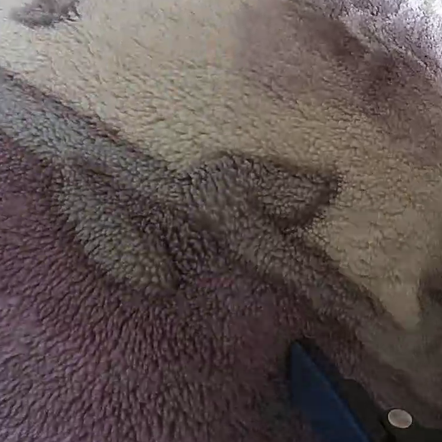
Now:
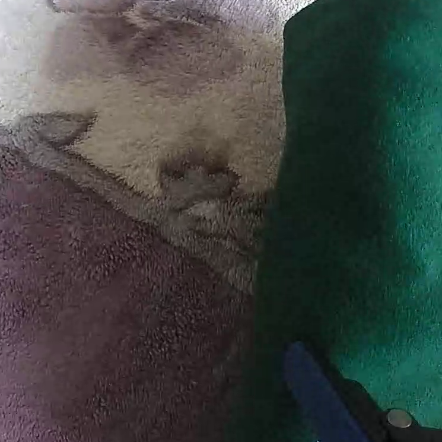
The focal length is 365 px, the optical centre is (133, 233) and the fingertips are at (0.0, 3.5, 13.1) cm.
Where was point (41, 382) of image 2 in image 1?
out of view
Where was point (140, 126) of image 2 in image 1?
[401, 212]
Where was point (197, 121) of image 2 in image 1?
out of view
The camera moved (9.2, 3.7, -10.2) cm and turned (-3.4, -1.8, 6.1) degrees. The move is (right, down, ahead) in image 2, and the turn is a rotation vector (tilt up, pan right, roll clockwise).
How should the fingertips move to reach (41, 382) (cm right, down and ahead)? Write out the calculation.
Match in image 1: out of view, so can't triangulate
Estimated depth ≈ 18.3 cm
Right of the camera ≈ -5.0 cm
Down from the camera ≈ 8.1 cm
From the fingertips = (right, down, depth) - fingertips = (-5.0, 8.1, 18.3) - (0.0, 3.5, 13.1) = (-5.0, 4.6, 5.2) cm
Between the fingers? no
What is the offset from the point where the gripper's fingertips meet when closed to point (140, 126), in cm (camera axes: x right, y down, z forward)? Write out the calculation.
Match in image 1: (401, 212)
Lens distortion: too large to triangulate
Estimated depth ≈ 20.2 cm
Right of the camera ≈ 0.4 cm
Down from the camera ≈ -6.1 cm
From the fingertips = (right, down, depth) - fingertips = (0.4, -6.1, 20.2) - (0.0, 3.5, 13.1) = (0.4, -9.6, 7.1) cm
Between the fingers? no
